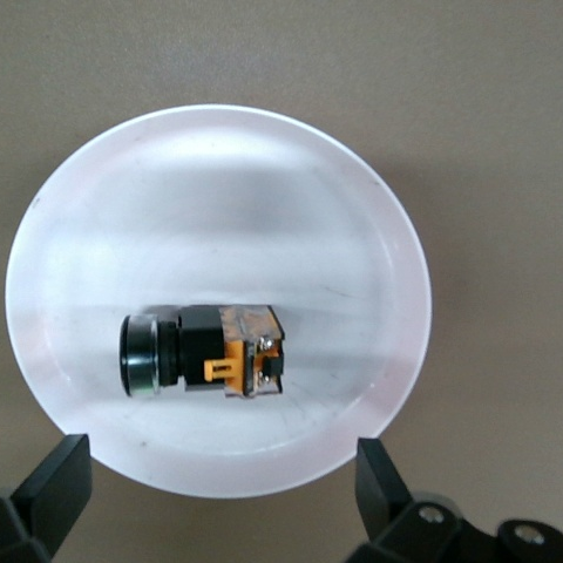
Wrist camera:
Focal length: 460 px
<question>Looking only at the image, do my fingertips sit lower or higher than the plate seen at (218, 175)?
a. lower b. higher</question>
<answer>a</answer>
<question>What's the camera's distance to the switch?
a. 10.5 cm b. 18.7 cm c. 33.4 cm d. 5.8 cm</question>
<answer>b</answer>
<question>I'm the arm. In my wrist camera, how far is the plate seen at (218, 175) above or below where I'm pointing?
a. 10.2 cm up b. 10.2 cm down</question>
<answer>a</answer>
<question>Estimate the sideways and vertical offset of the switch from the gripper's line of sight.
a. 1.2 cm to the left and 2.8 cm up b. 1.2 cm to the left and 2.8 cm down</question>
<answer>a</answer>
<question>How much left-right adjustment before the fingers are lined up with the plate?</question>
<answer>0.5 cm to the left.</answer>
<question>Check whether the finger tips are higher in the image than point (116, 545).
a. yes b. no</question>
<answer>a</answer>
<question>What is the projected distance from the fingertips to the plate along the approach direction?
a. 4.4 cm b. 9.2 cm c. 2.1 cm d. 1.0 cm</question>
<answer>a</answer>
